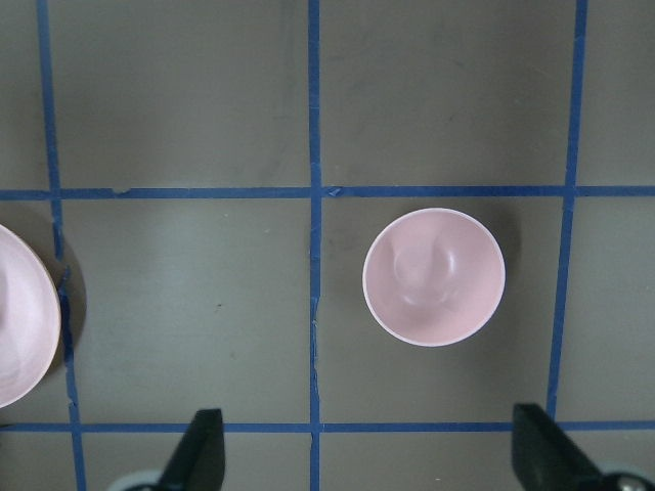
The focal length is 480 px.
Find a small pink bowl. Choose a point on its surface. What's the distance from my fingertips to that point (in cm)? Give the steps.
Where the fingertips would meet: at (365, 418), depth ≈ 16.0 cm
Small pink bowl: at (433, 278), depth ≈ 44.7 cm
Forward = object depth − fingertip depth = 44.7 − 16.0 = 28.7 cm
Right of the fingertips ≈ 8.6 cm
Down from the fingertips ≈ -2.8 cm
Straight-line distance = √(forward² + right² + down²) = √(28.7² + 8.6² + (-2.8)²) = 30.1 cm
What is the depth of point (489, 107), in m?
0.425
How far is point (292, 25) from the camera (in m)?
0.414
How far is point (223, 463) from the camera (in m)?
0.147
